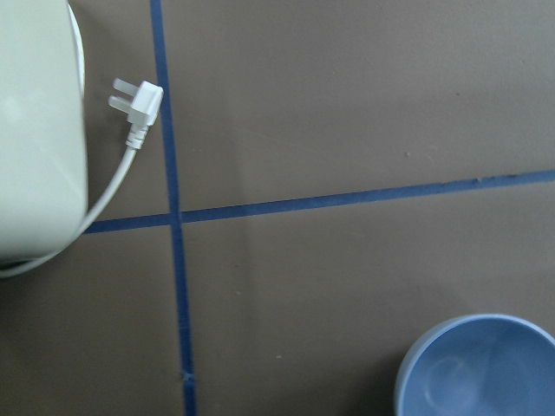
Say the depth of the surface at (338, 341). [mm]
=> 340 mm
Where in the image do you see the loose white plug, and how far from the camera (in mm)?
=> (134, 103), 328 mm
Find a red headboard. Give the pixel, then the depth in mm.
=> I can't spot any red headboard.
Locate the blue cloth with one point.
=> I can't answer that: there isn't a blue cloth in the photo.
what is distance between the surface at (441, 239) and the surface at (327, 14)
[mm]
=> 224 mm
